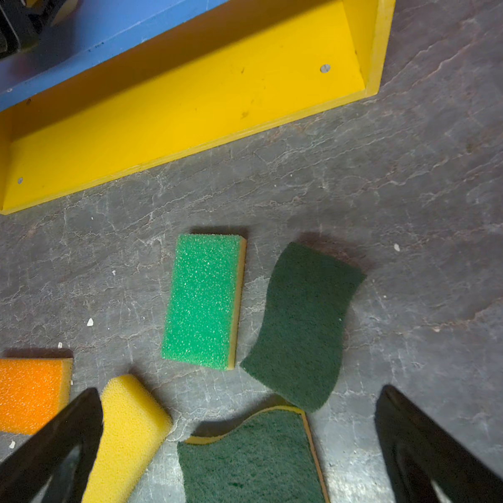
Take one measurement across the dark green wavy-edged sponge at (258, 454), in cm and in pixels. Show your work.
Real size ≈ 11.2 cm
Opposite edges: (178, 454), (315, 454)
Size in the image = 315 - 178 = 137 px
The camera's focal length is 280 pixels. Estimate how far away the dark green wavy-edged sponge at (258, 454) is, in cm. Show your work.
Depth = focal length * real size / size in the image = 280 * 11.2 / 137 = 22.9 cm
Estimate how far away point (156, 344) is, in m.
0.292
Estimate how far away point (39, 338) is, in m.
0.347
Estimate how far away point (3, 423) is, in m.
0.311
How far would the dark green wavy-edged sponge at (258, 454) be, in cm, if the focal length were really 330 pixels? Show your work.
Depth = focal length * real size / size in the image = 330 * 11.2 / 137 = 27.0 cm
